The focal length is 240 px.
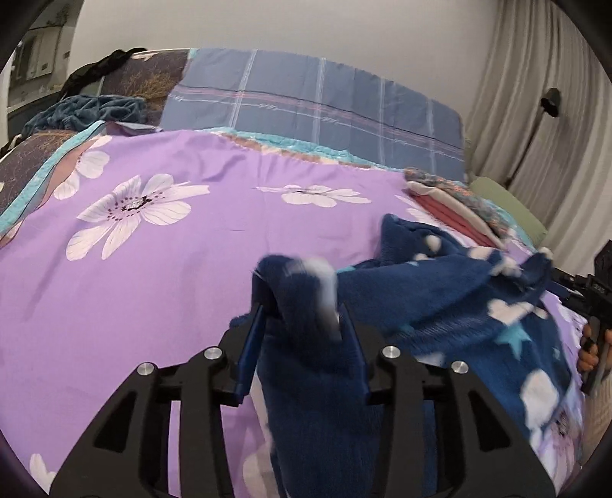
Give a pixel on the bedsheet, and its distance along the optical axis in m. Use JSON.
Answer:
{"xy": [172, 245], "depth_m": 0.225}

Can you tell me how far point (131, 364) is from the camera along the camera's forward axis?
4.66 inches

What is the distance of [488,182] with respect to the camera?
1024 mm

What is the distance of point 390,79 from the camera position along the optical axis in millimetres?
963

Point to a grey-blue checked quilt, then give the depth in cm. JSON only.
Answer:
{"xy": [318, 104], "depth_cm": 82.0}

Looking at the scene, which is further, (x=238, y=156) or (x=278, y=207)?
(x=238, y=156)

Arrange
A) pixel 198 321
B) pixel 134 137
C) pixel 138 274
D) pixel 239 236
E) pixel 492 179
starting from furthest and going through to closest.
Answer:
pixel 492 179 → pixel 134 137 → pixel 239 236 → pixel 138 274 → pixel 198 321

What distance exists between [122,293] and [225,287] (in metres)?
0.102

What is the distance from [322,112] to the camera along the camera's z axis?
2.711 ft

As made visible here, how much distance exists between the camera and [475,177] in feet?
3.719

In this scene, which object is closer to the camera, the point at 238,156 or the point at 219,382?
the point at 219,382

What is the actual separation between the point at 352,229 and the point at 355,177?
0.410m

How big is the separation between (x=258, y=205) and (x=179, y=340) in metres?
0.223

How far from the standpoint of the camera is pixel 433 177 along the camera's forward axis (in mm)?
505

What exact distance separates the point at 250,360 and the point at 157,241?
0.689 ft

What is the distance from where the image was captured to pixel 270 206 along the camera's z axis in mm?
328

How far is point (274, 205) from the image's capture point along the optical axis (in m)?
0.332

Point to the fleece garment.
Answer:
(440, 303)

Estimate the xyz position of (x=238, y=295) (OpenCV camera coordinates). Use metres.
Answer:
(-0.057, 0.040, 0.197)

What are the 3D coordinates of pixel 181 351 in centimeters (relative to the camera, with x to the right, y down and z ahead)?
(-8.7, 7.3, 14.0)
